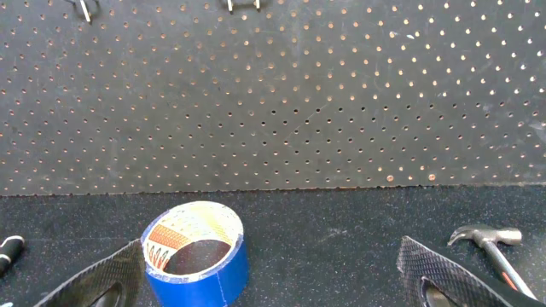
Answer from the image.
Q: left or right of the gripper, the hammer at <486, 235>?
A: Right, judging by the image.
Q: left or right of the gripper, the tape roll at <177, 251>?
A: Left, judging by the image.
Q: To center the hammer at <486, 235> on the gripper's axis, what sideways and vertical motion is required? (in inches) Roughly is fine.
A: It's 8 in right and 5 in down.
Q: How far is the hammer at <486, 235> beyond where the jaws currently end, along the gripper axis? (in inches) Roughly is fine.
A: It's 5 in.
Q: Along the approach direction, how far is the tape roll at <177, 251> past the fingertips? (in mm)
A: Roughly 133 mm.
